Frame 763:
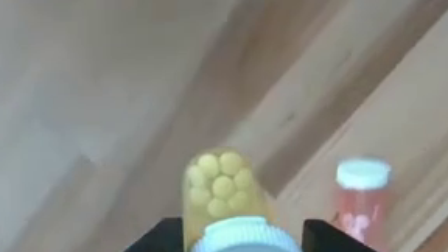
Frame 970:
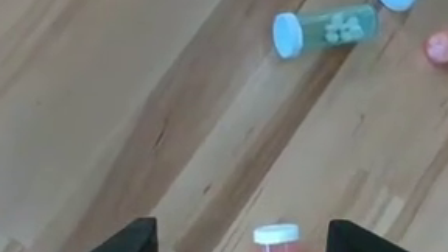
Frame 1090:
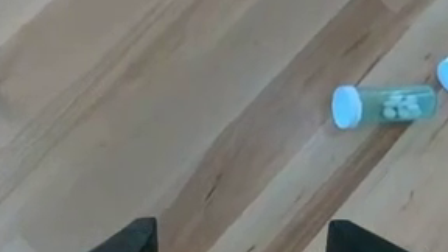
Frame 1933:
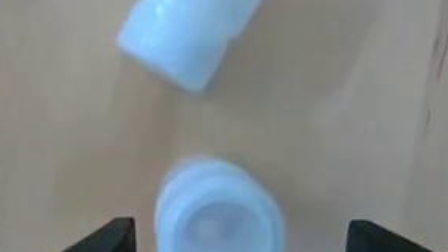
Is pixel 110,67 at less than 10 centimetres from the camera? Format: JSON {"estimate": false}
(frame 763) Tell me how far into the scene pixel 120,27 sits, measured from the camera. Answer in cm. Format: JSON {"estimate_cm": 26.2}
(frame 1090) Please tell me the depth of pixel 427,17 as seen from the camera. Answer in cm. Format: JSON {"estimate_cm": 36.0}
